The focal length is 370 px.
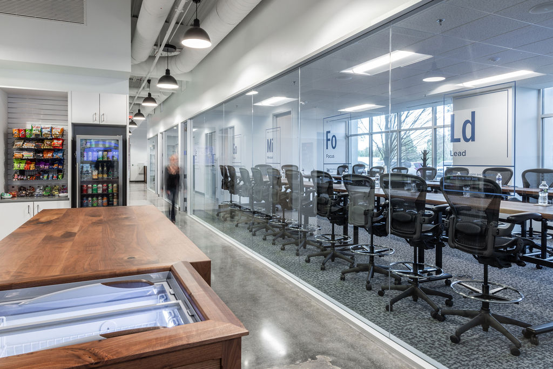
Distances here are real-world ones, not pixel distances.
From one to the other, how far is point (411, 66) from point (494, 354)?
6.82ft

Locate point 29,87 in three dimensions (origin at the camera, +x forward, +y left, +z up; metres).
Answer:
(5.55, 3.74, 1.47)

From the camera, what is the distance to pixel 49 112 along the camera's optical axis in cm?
606

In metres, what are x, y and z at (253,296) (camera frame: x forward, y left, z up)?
(3.72, 0.23, -1.14)

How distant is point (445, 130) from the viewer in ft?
8.17

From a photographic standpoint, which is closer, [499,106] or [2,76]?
[499,106]

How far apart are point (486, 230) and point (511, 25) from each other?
1371mm

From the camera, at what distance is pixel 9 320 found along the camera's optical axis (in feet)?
3.32

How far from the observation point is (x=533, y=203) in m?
2.41

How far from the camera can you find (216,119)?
6910 mm

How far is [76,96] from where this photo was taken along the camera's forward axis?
18.8 feet

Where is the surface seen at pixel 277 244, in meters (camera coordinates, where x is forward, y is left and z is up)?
(4.83, -0.02, -0.79)

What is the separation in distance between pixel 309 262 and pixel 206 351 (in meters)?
3.34

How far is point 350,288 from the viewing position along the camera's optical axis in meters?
3.53

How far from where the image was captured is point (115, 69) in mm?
5734

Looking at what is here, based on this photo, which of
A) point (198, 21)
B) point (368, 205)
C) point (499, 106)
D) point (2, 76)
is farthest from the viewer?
point (2, 76)

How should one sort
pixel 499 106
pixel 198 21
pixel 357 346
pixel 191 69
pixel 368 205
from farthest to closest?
1. pixel 191 69
2. pixel 198 21
3. pixel 368 205
4. pixel 357 346
5. pixel 499 106

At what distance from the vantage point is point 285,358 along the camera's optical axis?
2539 mm

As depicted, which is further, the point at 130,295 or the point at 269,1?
the point at 269,1

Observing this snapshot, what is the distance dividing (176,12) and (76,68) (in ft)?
6.00

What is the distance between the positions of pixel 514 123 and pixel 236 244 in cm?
450

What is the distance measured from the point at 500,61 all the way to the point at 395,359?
2078 mm

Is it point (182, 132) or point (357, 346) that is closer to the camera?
point (357, 346)
